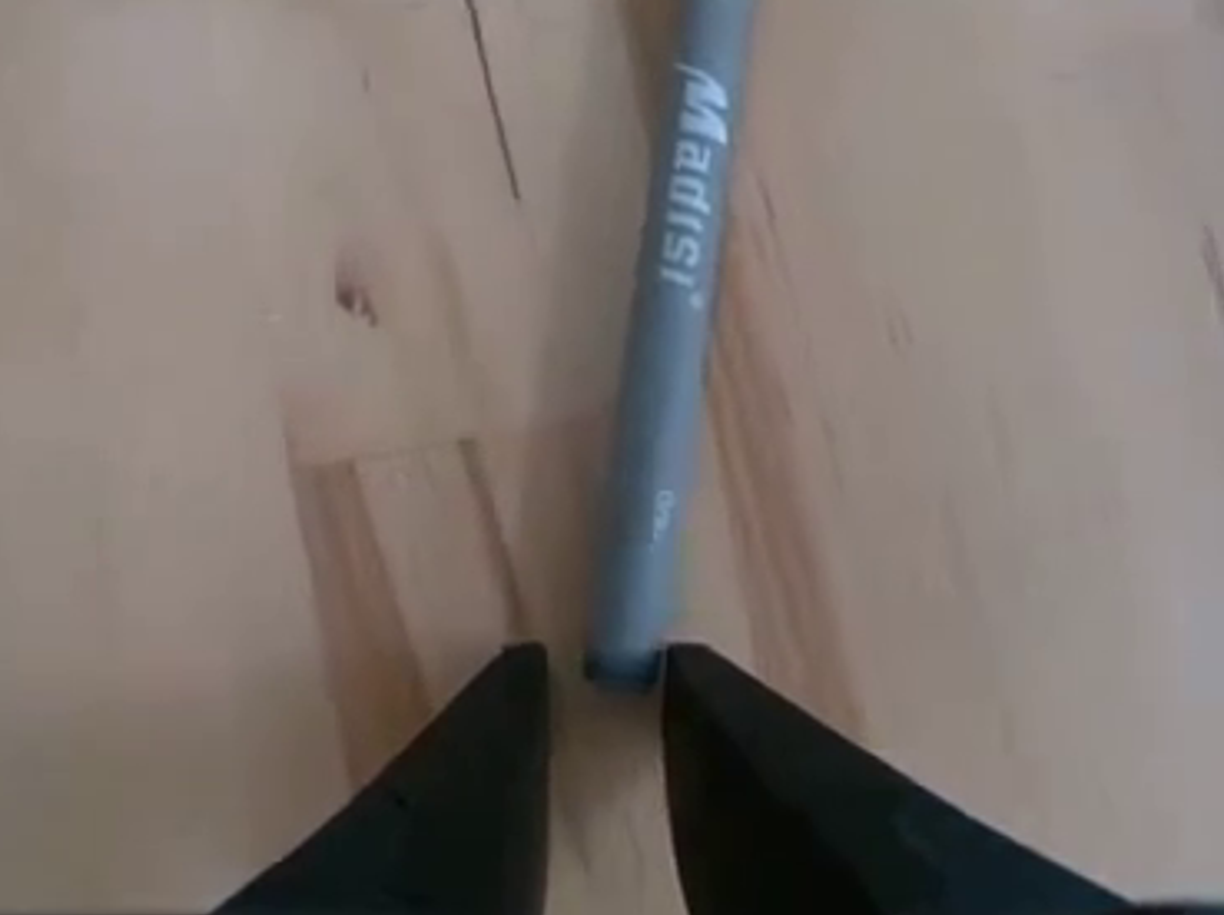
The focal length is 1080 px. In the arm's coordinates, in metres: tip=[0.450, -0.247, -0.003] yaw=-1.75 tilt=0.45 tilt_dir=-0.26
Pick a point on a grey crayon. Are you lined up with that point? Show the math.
Grey crayon: at (688, 190)
Going straight down, the gripper lands at: (620, 687)
Error right in the image ≈ 0.006 m
Error up in the image ≈ 0.050 m
Image right, in the arm's axes = (cos(yaw), sin(yaw)) = (cos(-1.75), sin(-1.75)) = (-0.178, -0.984)
Image up, in the arm's axes = (-sin(yaw), cos(yaw)) = (0.984, -0.178)
Move = error right * image right + error up * image up = 0.006 * (-0.178, -0.984) + 0.050 * (0.984, -0.178) = (0.048, -0.015) m
Goal = tip + move = (0.450, -0.247) + (0.048, -0.015) = (0.498, -0.262) m
Length of the move = sqrt(0.048^2 + (-0.015)^2) = 0.050 m
Lined up (within 0.02 m)? 0.050 >= 0.02, so no
